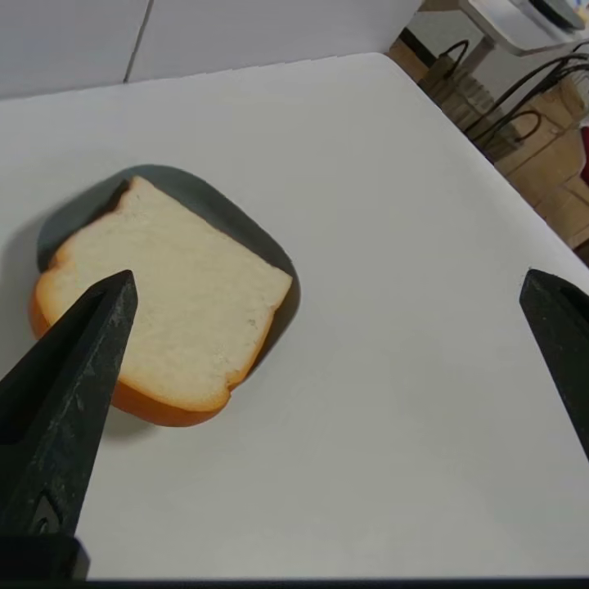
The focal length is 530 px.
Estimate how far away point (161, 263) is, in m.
0.267
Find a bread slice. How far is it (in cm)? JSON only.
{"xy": [209, 289], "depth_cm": 27.4}
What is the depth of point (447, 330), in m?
0.420
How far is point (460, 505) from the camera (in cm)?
33.0
